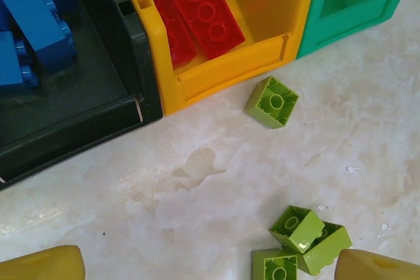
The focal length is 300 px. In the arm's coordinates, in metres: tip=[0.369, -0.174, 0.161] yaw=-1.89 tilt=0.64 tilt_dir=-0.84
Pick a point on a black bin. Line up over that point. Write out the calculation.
Black bin: pixel (68, 133)
Going straight down, the gripper lands at: (143, 215)
Offset right in the image ≈ -0.052 m
Offset up in the image ≈ 0.055 m
Image right, in the arm's axes = (cos(yaw), sin(yaw)) = (cos(-1.89), sin(-1.89)) = (-0.314, -0.949)
Image up, in the arm's axes = (-sin(yaw), cos(yaw)) = (0.949, -0.314)
Move = offset right * image right + offset up * image up = -0.052 * (-0.314, -0.949) + 0.055 * (0.949, -0.314) = (0.069, 0.032) m
Goal = tip + move = (0.369, -0.174) + (0.069, 0.032) = (0.438, -0.142) m
Length of the move = sqrt(0.069^2 + 0.032^2) = 0.076 m
Lined up already (within 0.02 m)? 0.076 >= 0.02, so no
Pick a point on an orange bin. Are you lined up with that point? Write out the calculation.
Orange bin: pixel (220, 68)
Going straight down, the gripper lands at: (143, 215)
Offset right in the image ≈ 0.045 m
Offset up in the image ≈ 0.106 m
Image right, in the arm's axes = (cos(yaw), sin(yaw)) = (cos(-1.89), sin(-1.89)) = (-0.314, -0.949)
Image up, in the arm's axes = (-sin(yaw), cos(yaw)) = (0.949, -0.314)
Move = offset right * image right + offset up * image up = 0.045 * (-0.314, -0.949) + 0.106 * (0.949, -0.314) = (0.086, -0.076) m
Goal = tip + move = (0.369, -0.174) + (0.086, -0.076) = (0.455, -0.250) m
Length of the move = sqrt(0.086^2 + (-0.076)^2) = 0.115 m
Lined up (within 0.02 m)? 0.115 >= 0.02, so no
